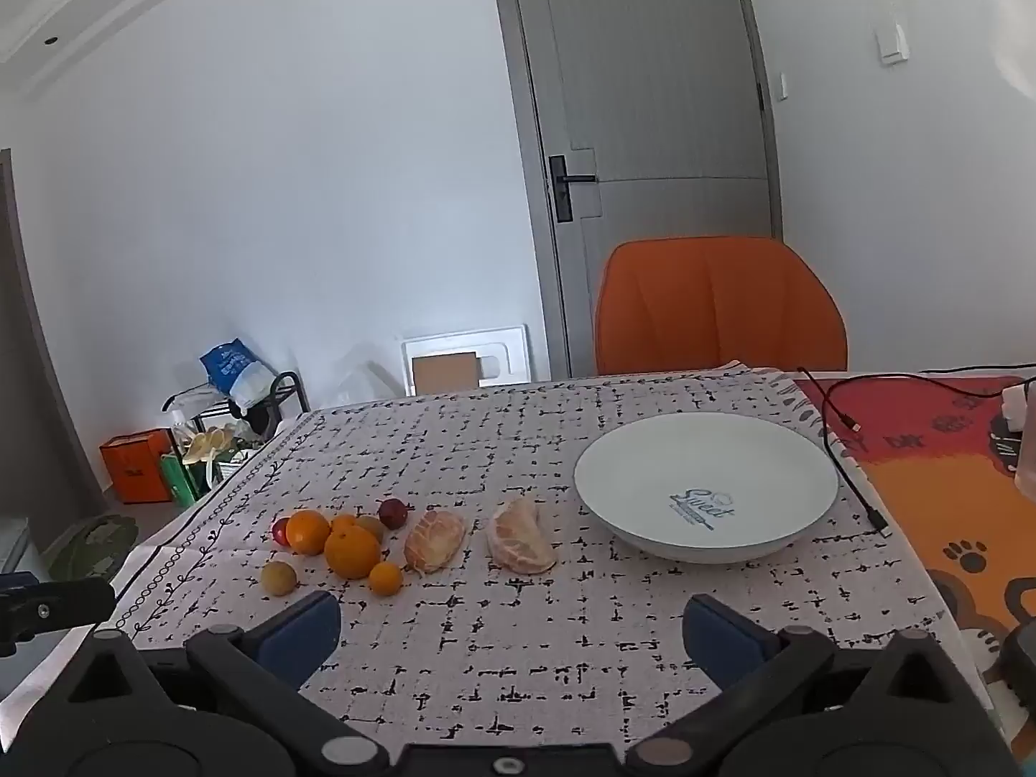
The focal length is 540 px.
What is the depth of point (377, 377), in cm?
193.6
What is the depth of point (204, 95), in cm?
150.2
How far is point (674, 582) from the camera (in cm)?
34.1
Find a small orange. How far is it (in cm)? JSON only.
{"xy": [384, 576], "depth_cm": 37.0}
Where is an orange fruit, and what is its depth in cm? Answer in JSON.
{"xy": [351, 547], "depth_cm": 38.6}
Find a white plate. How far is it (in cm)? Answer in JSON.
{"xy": [687, 485], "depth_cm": 43.4}
